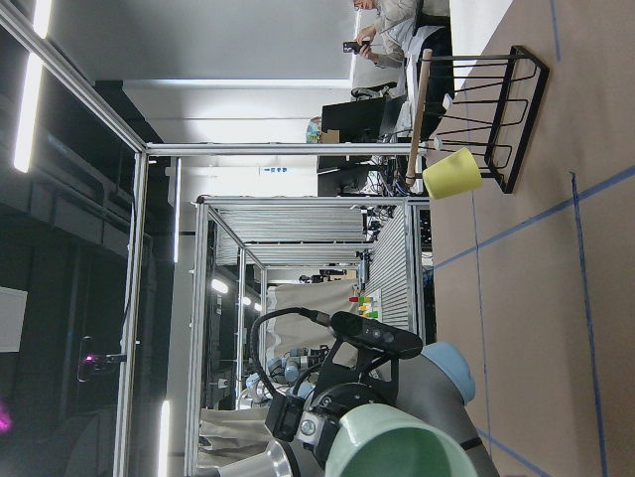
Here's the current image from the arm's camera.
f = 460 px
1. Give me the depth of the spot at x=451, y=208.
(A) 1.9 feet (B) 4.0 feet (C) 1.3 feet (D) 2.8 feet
(B)
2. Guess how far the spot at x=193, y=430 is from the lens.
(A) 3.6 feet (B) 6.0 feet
(B)
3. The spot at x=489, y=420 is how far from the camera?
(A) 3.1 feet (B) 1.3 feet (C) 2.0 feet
(A)
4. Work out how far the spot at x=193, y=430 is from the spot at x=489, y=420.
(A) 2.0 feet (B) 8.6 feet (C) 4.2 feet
(C)
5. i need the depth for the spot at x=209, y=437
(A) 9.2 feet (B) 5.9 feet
(B)
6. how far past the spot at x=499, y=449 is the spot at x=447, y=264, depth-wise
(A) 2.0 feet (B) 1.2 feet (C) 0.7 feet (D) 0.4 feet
(B)
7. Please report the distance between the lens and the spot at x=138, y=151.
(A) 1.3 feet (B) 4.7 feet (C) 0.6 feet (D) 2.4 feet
(B)
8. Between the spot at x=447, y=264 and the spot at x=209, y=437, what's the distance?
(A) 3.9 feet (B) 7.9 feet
(A)
